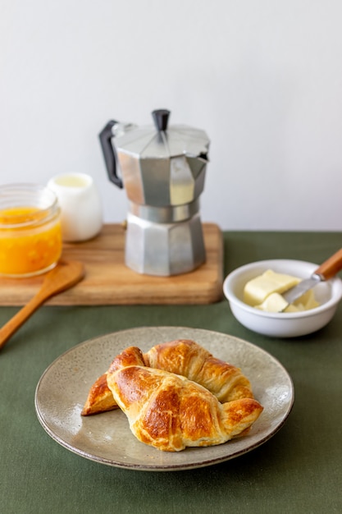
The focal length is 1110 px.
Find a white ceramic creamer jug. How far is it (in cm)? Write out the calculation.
Position in the image: (78, 205)
Endpoints: (69, 173), (86, 240)
Size in pixels = √((86 - 69)² + (240 - 173)²) = 69 px
True size ≈ 7.7 cm
Depth = focal length · true size / size in pixels = 1110 · 7.7 / 69 = 123.9 cm
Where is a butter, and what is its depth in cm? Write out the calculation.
Position in the image: (272, 293)
Endpoints: (244, 287), (319, 304)
Size in pixels = √((319 - 244)² + (304 - 287)²) = 77 px
True size ≈ 7.3 cm
Depth = focal length · true size / size in pixels = 1110 · 7.3 / 77 = 105.2 cm
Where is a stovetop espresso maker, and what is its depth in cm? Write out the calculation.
Position in the image: (160, 191)
Endpoints: (153, 111), (171, 273)
Size in pixels = √((171 - 153)² + (273 - 111)²) = 163 px
True size ≈ 16.9 cm
Depth = focal length · true size / size in pixels = 1110 · 16.9 / 163 = 115.1 cm
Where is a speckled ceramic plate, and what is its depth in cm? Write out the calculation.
Position in the image: (114, 423)
Endpoints: (35, 406), (291, 393)
Size in pixels = √((291 - 35)² + (406 - 393)²) = 256 px
True size ≈ 21.2 cm
Depth = focal length · true size / size in pixels = 1110 · 21.2 / 256 = 91.9 cm
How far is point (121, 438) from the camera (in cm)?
88.6
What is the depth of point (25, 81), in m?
1.42
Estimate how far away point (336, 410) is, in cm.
94.2
